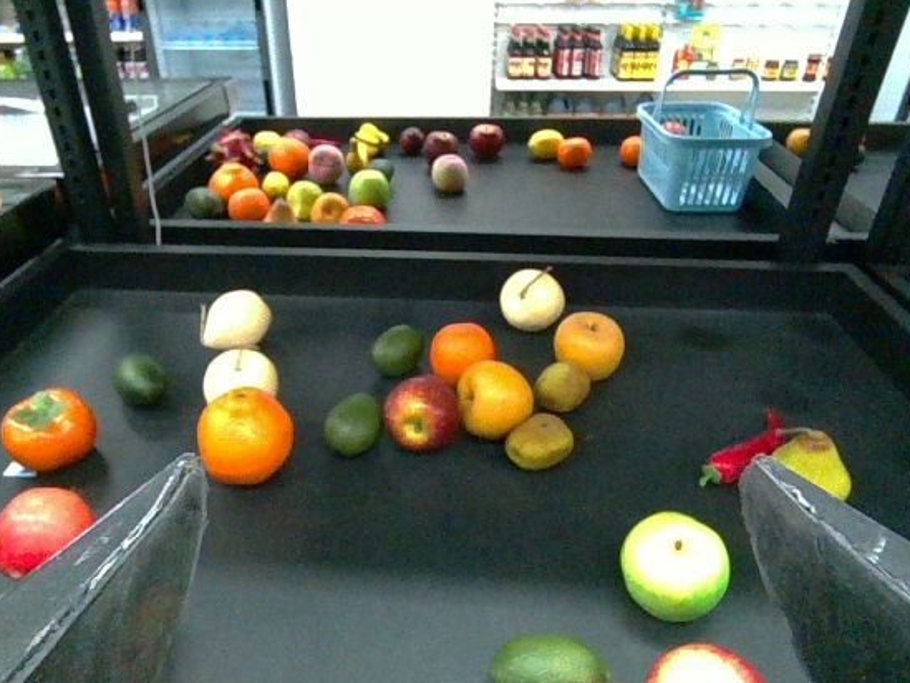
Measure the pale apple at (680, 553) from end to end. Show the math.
True size ≈ 8.6 cm
Edges: (650, 614), (697, 520)
Apparent size = √((697 - 650)² + (614 - 520)²) = 105 px
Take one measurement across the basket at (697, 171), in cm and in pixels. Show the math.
True size ≈ 25.7 cm
Edges: (642, 140), (771, 140)
Apparent size = 771 - 642 = 129 px
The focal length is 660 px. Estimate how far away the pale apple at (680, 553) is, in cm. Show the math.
Distance from the camera = focal length × true size / apparent size = 660 × 8.6 / 105 = 54.1 cm
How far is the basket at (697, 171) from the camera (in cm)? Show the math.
Distance from the camera = focal length × true size / apparent size = 660 × 25.7 / 129 = 131.5 cm
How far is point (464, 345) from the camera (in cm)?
79.7
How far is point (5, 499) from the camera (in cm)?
66.1
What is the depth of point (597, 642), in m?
0.53
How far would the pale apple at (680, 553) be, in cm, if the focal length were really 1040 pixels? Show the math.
Distance from the camera = focal length × true size / apparent size = 1040 × 8.6 / 105 = 85.2 cm
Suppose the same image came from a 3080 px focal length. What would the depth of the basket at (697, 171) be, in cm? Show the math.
Distance from the camera = focal length × true size / apparent size = 3080 × 25.7 / 129 = 613.6 cm
